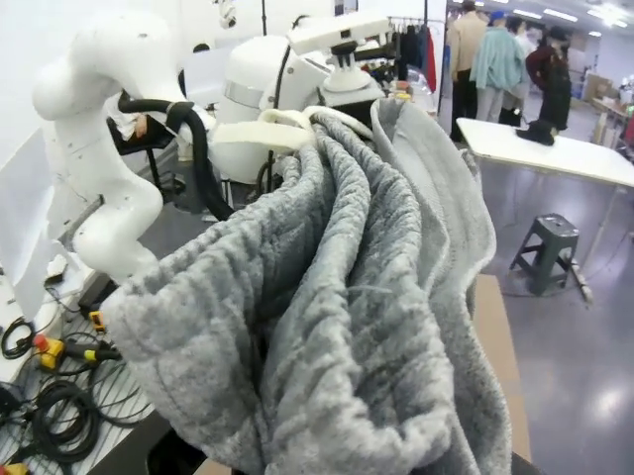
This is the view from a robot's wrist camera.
What distance is point (9, 311) from the camera at? Roughly is fine. Answer: about 0.8 m
What's the camera's distance to point (584, 319)? Roughly is fine. Answer: about 1.7 m
Tell me if point (45, 413) is nearer to the camera than 1 m. Answer: yes
